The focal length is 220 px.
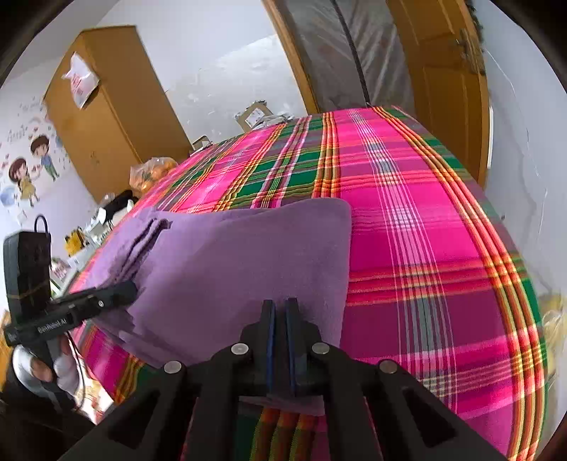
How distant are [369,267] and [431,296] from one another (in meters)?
0.047

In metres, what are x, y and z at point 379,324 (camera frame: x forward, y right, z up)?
(0.109, 0.055, -0.043)

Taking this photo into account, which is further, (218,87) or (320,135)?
(218,87)

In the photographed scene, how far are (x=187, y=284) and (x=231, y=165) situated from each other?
1.050 ft

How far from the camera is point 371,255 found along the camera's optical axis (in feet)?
0.478

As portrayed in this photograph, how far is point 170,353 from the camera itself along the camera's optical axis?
13.1 cm

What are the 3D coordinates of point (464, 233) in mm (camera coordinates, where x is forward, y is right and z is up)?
(125, 143, 12)

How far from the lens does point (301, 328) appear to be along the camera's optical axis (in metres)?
0.093

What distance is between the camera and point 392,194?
0.610 ft

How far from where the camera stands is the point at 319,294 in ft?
0.411

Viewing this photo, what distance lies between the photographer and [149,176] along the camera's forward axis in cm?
91.4

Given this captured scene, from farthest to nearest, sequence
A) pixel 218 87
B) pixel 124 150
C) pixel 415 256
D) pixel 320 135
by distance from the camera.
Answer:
pixel 218 87 > pixel 124 150 > pixel 320 135 > pixel 415 256

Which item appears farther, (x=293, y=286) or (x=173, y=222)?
(x=173, y=222)

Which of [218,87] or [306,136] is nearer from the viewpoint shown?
[306,136]

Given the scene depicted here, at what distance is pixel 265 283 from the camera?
142 mm

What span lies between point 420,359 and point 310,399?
0.060 meters

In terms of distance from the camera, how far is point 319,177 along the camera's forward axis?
25.3 cm

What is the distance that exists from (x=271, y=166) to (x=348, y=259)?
0.244m

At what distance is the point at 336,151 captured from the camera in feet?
0.986

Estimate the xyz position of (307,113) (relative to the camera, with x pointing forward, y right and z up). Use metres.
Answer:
(1.229, 0.172, 0.898)

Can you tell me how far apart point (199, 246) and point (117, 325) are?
125 mm

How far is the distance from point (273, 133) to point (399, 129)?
13.05 inches

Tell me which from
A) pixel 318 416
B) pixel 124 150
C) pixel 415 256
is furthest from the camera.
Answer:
pixel 124 150
